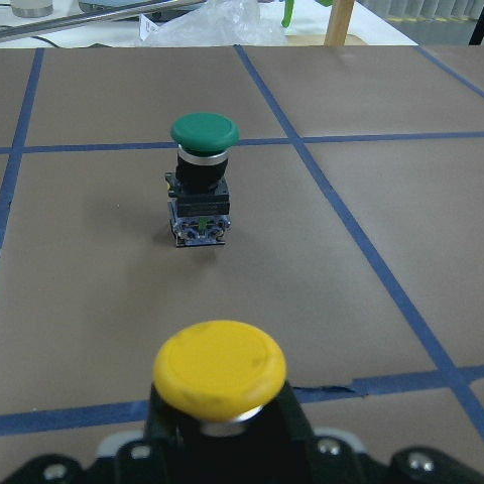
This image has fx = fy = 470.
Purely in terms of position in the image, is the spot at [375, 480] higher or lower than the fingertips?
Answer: lower
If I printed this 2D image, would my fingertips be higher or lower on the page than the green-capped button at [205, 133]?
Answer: lower
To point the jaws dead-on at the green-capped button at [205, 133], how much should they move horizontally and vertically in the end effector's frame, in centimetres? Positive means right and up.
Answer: -0.1, +10.9
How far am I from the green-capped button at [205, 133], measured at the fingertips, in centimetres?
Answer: 15.3
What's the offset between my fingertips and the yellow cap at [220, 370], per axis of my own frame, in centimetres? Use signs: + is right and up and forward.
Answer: -0.2, +2.3, -1.9
